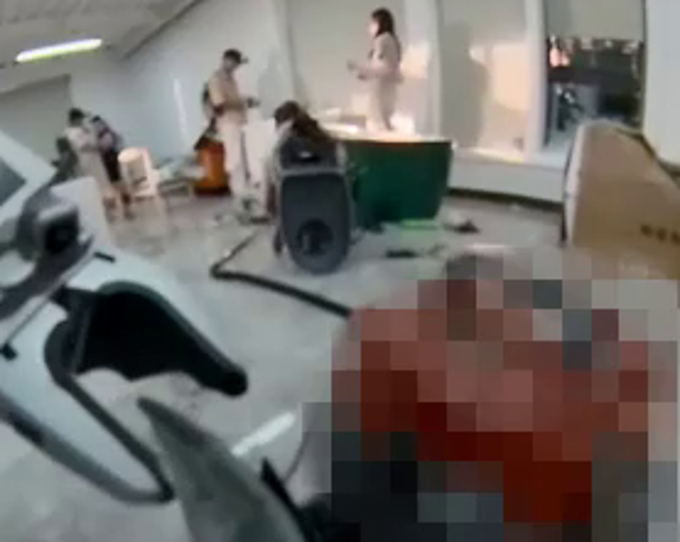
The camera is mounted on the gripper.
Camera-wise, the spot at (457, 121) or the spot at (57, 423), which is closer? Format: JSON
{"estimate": "spot at (57, 423)"}
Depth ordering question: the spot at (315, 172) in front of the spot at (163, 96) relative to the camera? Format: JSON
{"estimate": true}
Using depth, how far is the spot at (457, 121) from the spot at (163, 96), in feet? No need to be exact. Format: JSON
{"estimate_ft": 16}
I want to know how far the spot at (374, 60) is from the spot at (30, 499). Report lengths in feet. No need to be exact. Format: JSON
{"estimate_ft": 13}
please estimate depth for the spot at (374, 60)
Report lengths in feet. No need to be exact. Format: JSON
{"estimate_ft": 12}
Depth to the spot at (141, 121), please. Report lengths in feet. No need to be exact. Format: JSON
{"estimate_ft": 21}
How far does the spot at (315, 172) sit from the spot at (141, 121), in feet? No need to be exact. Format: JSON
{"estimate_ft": 21}
